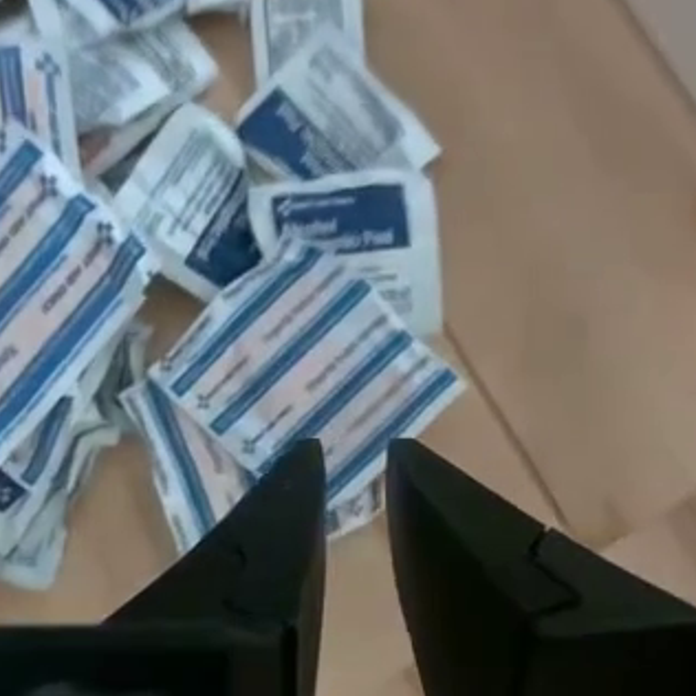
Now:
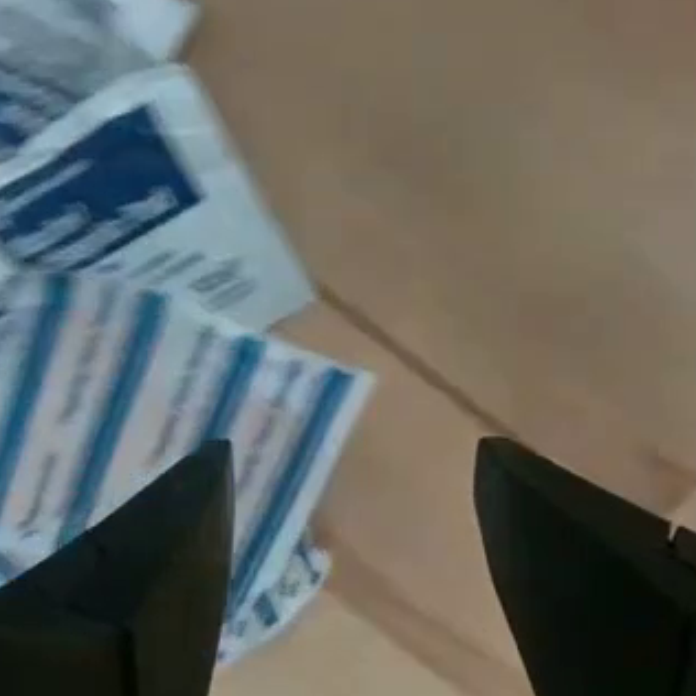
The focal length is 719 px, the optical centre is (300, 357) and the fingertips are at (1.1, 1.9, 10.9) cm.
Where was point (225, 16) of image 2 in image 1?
[458, 161]
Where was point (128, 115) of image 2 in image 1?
[391, 186]
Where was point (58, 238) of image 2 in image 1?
[314, 234]
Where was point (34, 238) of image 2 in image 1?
[300, 228]
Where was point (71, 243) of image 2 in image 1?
[322, 239]
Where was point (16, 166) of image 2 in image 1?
[309, 186]
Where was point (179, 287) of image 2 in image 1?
[375, 289]
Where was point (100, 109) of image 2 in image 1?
[372, 177]
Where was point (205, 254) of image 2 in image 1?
[397, 277]
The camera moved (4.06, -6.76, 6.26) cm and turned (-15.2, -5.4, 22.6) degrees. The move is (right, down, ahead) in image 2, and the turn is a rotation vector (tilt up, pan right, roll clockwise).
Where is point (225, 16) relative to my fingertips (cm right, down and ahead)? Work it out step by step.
Match in image 1: (458, 161)
Lens distortion: small
Corrected for the turn = (458, 161) rotated by (15.2, 5.4, -22.6) degrees = (412, -138)
Shift in x = 412 − 225 = 187 px
Pixels from centre = 412 − 300 = 112 px
Depth = (focal length × move right − pixels from centre × move ahead) / shift = (719 × 4.06 − 112 × 6.26) / 187 = (2919.14 − 701.12) / 187 = 2218.02 / 187 = 11.9 cm
Right of the camera = (x − centre x) × depth / focal length = (225 − 300) × 11.9 / 719 = -1.2 cm
Down from the camera = (y − centre y) × depth / focal length = (16 − 357) × 11.9 / 719 = -5.6 cm
Offset = (right, down, depth) − fingertips = (-1.2, -5.6, 11.9) − (1.1, 1.9, 10.9) = (-2.3, -7.5, 1.0) cm
Between the fingers? no
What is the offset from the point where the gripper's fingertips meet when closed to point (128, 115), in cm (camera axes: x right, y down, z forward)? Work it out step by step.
Match in image 1: (391, 186)
Lens distortion: small
Corrected for the turn = (391, 186) rotated by (15.2, 5.4, -22.6) degrees = (351, -74)
Shift in x = 351 − 128 = 223 px
Pixels from centre = 351 − 300 = 51 px
Depth = (focal length × move right − pixels from centre × move ahead) / shift = (719 × 4.06 − 51 × 6.26) / 223 = (2919.14 − 319.26) / 223 = 2599.88 / 223 = 11.7 cm
Right of the camera = (x − centre x) × depth / focal length = (128 − 300) × 11.7 / 719 = -2.8 cm
Down from the camera = (y − centre y) × depth / focal length = (115 − 357) × 11.7 / 719 = -3.9 cm
Offset = (right, down, depth) − fingertips = (-2.8, -3.9, 11.7) − (1.1, 1.9, 10.9) = (-3.9, -5.8, 0.8) cm
Between the fingers? no
